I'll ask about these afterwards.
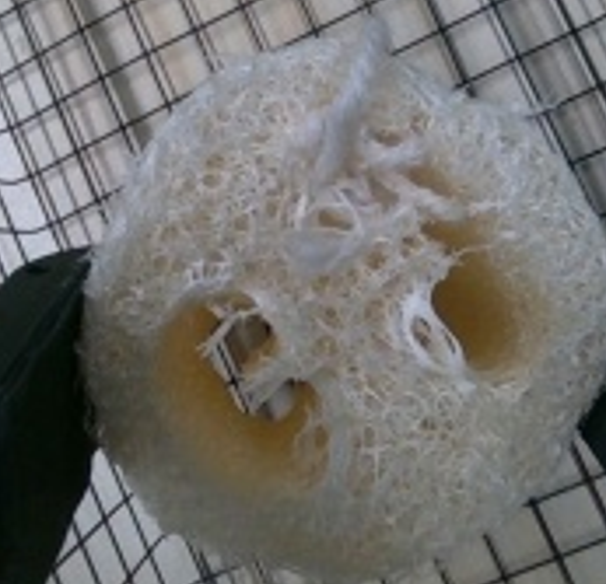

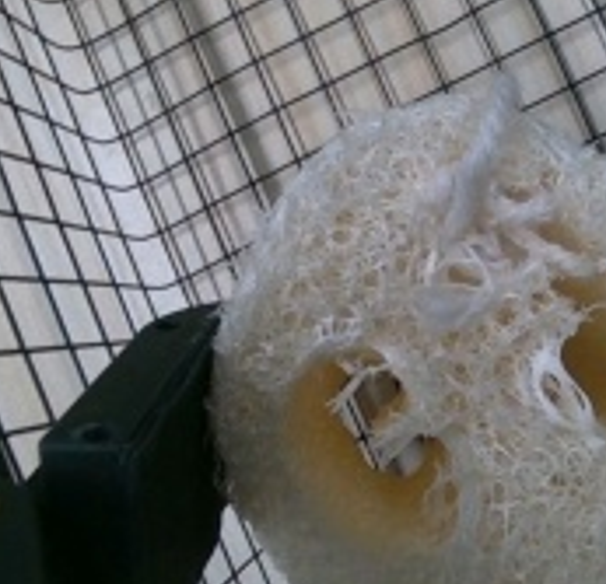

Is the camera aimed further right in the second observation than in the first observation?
no
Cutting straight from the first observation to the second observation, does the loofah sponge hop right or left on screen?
right
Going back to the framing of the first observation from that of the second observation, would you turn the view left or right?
right
